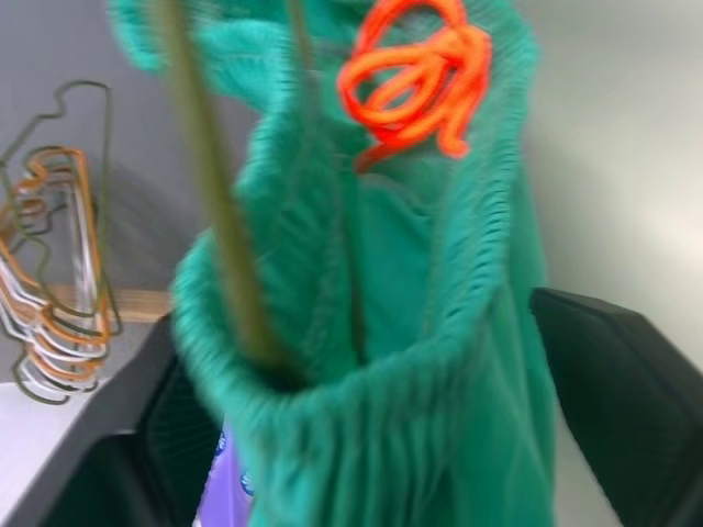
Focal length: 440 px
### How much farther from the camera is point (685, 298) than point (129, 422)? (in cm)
12.3 centimeters.

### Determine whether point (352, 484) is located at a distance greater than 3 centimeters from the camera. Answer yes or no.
Yes.

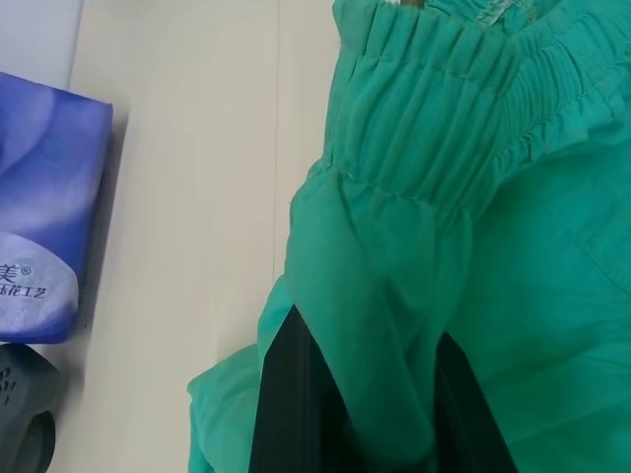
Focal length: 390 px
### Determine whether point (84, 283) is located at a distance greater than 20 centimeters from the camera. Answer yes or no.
Yes.

